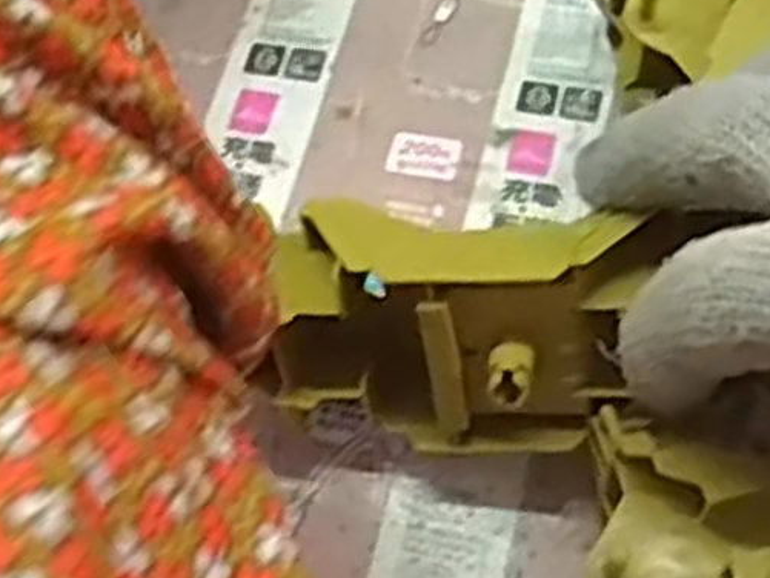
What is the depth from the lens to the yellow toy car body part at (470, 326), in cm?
29.4
